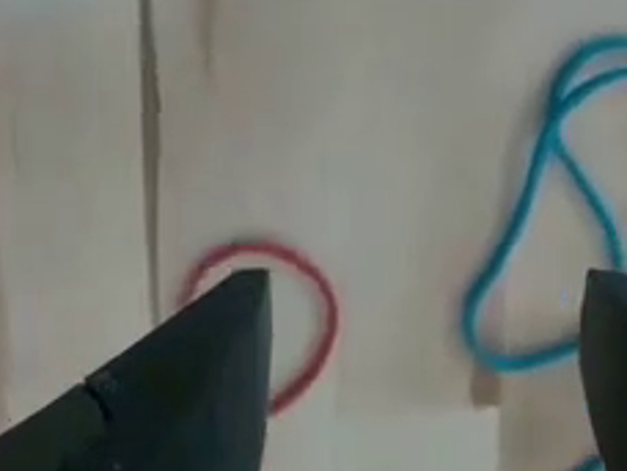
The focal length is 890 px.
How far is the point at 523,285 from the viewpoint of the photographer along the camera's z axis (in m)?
0.227

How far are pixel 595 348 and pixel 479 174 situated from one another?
0.389 ft

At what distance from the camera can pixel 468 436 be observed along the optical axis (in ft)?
0.778

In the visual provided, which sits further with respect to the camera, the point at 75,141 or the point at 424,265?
the point at 424,265

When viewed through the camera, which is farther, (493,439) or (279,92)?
(493,439)

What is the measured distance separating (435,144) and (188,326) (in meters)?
0.133

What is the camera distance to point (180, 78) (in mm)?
197

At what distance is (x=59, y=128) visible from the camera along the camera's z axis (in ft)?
0.643

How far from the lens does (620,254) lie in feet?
0.751

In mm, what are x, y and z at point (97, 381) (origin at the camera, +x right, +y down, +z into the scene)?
(-18, 12, 78)

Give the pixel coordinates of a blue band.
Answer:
[609,207]

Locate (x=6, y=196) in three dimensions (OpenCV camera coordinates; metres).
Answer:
(-0.066, -0.009, 0.198)

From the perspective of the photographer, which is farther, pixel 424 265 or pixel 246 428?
pixel 424 265

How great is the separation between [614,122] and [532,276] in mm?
44

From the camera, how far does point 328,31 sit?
0.200 m

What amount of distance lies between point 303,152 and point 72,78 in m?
0.053

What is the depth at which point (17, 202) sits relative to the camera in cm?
19.9

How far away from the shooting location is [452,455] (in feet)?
0.782
